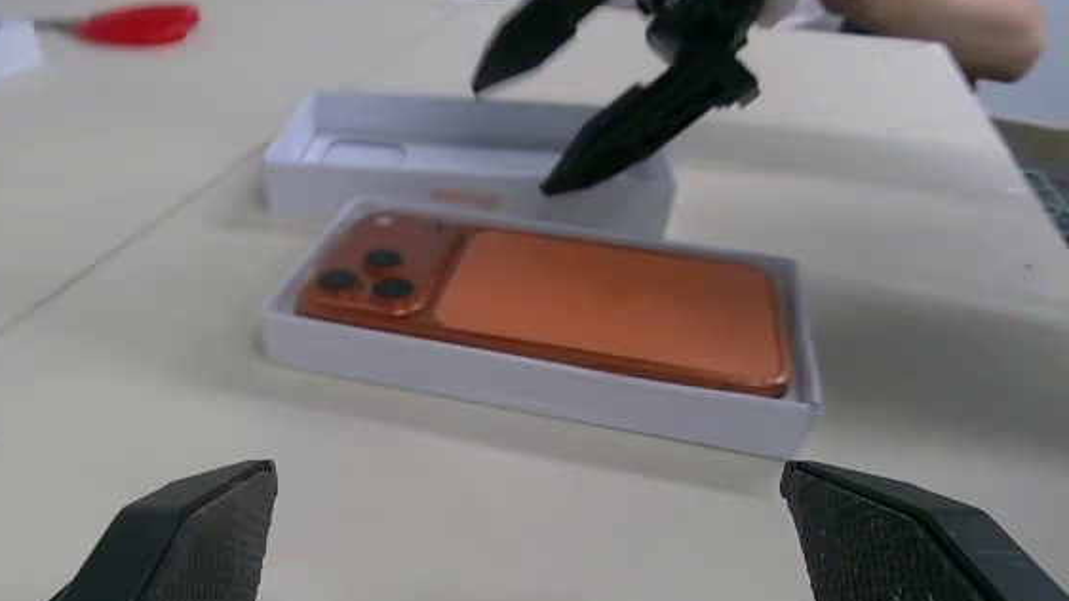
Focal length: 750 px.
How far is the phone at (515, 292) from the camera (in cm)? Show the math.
Real size ≈ 15.5 cm
Edge pixels: (320, 263), (788, 333)
Size in the image = √((788 − 320)² + (333 − 263)²) = 473 px
Distance from the camera = focal length × real size ÷ size in the image = 750 × 15.5 ÷ 473 = 24.6 cm
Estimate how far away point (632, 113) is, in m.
0.291
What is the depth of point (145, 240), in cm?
31.1
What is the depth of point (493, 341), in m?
0.229
